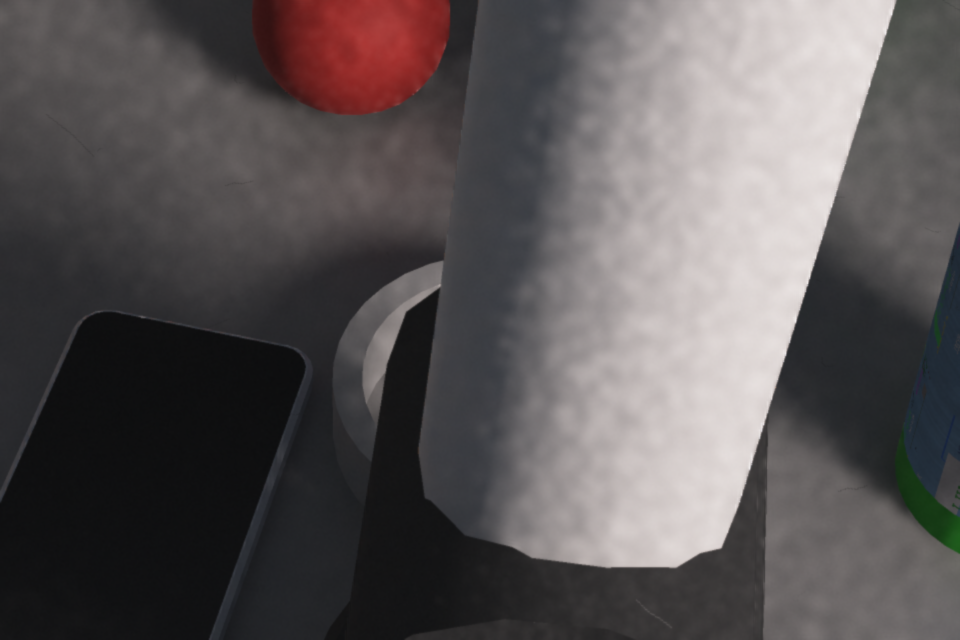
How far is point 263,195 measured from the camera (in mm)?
748

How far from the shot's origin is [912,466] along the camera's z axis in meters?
0.669

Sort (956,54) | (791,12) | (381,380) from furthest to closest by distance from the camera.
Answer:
(956,54) → (381,380) → (791,12)

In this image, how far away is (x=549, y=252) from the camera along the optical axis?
420 millimetres

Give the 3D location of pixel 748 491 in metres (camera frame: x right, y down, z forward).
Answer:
(0.058, 0.037, 0.524)

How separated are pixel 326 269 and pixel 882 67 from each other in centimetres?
20.3

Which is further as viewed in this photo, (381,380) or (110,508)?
(381,380)

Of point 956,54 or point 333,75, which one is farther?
point 956,54

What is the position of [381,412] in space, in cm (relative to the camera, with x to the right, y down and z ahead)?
(-2.3, 2.1, 55.8)

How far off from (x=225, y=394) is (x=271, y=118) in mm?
120

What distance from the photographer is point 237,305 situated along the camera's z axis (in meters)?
0.718

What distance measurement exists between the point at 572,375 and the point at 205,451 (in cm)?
25.3

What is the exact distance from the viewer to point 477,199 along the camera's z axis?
431 millimetres

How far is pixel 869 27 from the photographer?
38.7 centimetres

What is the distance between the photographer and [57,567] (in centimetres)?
64.5

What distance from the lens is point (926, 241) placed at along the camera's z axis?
2.446 ft

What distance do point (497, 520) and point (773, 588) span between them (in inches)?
7.70

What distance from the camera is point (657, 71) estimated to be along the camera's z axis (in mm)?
379

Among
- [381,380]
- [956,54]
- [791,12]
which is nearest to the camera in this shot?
[791,12]

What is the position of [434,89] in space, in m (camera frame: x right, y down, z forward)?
(-0.015, -0.075, 0.781)

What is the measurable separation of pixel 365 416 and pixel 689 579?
0.189 m

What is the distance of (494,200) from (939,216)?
357 mm
